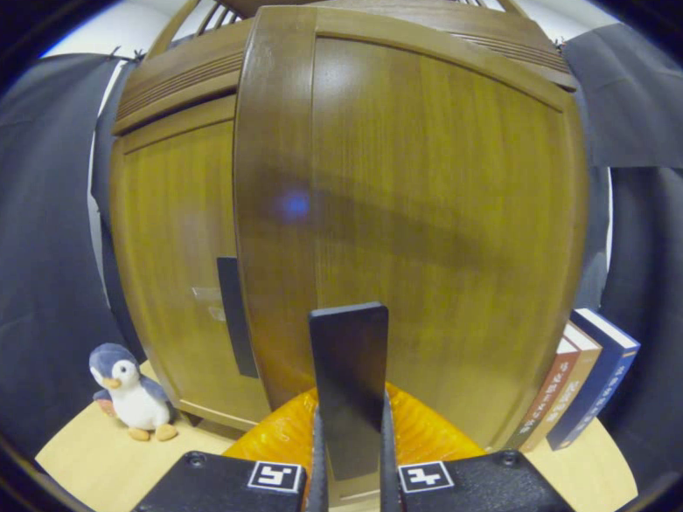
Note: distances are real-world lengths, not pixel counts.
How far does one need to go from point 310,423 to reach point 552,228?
150 millimetres

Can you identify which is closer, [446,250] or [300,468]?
[300,468]

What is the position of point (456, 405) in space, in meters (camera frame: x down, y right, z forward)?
(0.107, 0.073, 0.142)

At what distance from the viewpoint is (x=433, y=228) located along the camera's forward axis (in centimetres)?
12.0

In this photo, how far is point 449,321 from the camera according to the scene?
0.423ft

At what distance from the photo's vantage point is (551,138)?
0.100m

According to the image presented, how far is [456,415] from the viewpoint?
14.7cm

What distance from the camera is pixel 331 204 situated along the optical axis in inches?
4.75

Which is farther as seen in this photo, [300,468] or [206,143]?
[206,143]

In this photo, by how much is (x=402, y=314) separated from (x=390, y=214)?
0.055 m

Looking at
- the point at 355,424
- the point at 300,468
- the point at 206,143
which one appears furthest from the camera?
the point at 206,143

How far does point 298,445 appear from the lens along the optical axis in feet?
0.232

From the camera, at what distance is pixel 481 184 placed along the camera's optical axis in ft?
0.368

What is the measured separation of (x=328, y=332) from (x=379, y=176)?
77 mm

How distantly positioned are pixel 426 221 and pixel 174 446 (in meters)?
0.417

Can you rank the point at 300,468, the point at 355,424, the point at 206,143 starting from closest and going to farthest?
the point at 300,468 < the point at 355,424 < the point at 206,143

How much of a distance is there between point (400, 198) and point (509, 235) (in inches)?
2.21

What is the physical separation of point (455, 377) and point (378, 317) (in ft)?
0.279

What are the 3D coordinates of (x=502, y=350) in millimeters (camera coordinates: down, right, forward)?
(59, 91, 130)

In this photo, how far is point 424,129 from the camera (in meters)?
0.110

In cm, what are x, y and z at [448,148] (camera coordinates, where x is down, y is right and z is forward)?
(-5.6, 4.7, 11.1)

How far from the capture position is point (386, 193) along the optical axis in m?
0.119

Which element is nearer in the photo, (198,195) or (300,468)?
(300,468)
